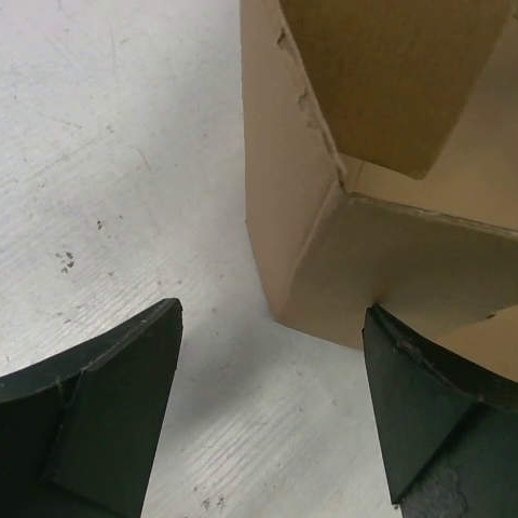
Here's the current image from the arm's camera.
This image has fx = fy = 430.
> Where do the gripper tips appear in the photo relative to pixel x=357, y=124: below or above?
In the photo, the gripper tips are below pixel x=357, y=124.
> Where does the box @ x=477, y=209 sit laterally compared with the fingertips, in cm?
13.8 cm to the right, approximately.
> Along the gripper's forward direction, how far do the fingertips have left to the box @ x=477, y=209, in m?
0.137 m.
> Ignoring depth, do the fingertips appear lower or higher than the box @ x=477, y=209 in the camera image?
In the camera image, the fingertips appear lower than the box @ x=477, y=209.
